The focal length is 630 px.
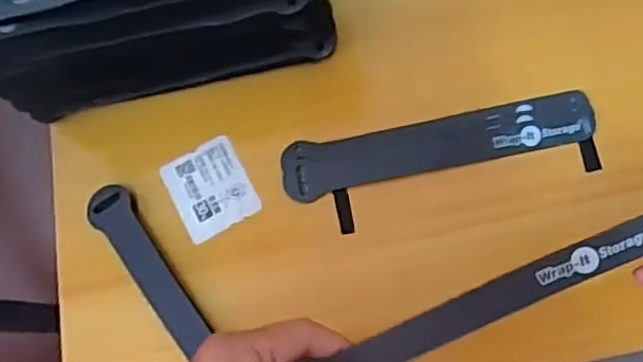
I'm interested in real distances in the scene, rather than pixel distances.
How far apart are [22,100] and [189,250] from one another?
5.32 inches

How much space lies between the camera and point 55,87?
419mm

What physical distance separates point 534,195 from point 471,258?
0.057 meters

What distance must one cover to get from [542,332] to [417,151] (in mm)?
141

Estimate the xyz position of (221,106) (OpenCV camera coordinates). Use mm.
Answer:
(-77, -61, 547)

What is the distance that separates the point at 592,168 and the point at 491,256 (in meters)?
0.087

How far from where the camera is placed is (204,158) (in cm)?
43.8

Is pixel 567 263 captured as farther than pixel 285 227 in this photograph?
No

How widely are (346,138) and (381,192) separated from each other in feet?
0.143

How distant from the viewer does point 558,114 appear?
386mm

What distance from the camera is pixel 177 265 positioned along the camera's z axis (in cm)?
42.0

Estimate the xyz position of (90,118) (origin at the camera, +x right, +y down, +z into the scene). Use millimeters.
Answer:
(-159, -45, 492)

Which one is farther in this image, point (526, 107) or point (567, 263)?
point (526, 107)

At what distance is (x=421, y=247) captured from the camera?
38.9 cm

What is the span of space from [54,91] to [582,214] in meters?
0.331

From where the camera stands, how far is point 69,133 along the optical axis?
47.9 centimetres

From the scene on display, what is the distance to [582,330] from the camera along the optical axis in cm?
37.3

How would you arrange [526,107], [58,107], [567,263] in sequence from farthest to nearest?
[58,107]
[526,107]
[567,263]

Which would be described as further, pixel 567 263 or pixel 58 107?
pixel 58 107

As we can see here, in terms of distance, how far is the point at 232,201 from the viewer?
425mm

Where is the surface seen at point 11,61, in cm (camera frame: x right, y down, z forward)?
(-16.9, -6.7, 39.5)

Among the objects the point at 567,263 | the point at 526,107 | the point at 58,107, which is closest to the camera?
the point at 567,263

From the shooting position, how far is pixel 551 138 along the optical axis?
0.384 m
